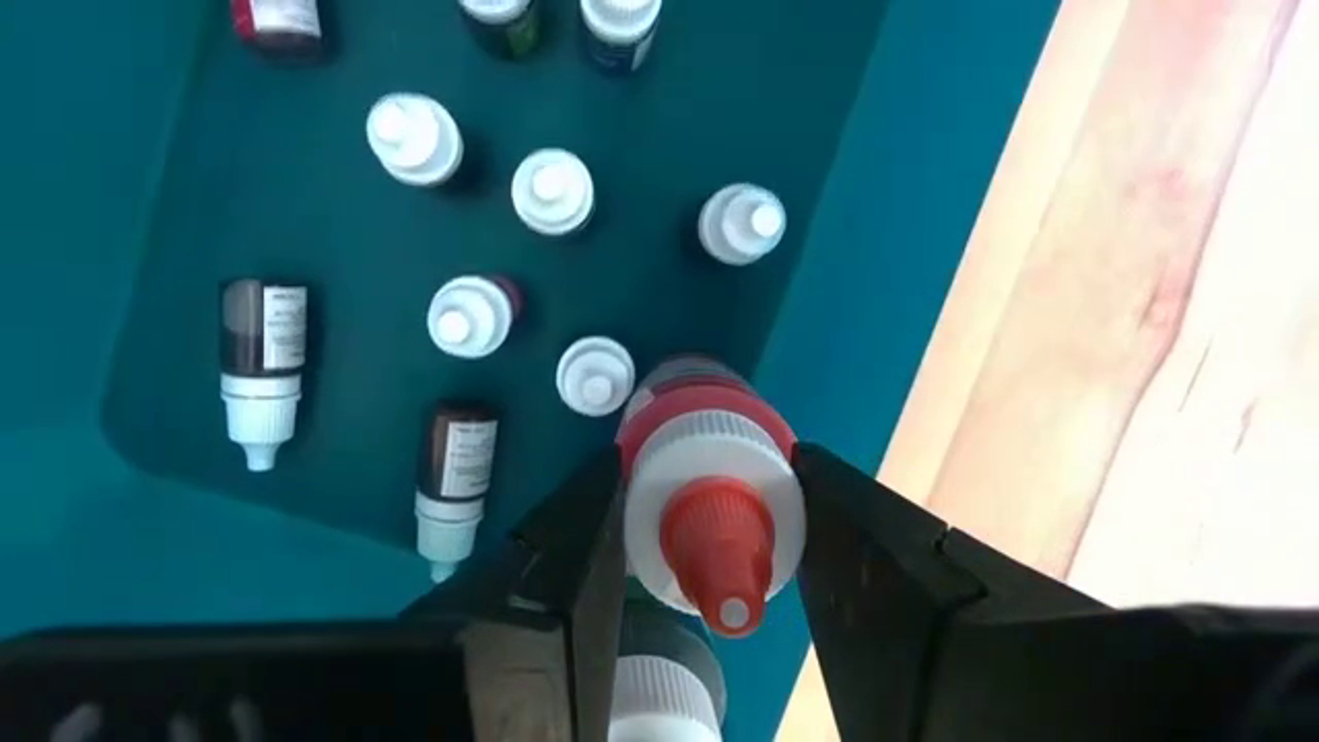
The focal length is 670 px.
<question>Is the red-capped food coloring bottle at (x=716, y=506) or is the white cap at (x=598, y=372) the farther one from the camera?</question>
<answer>The white cap.</answer>
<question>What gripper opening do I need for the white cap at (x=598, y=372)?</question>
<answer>1.7 cm.</answer>
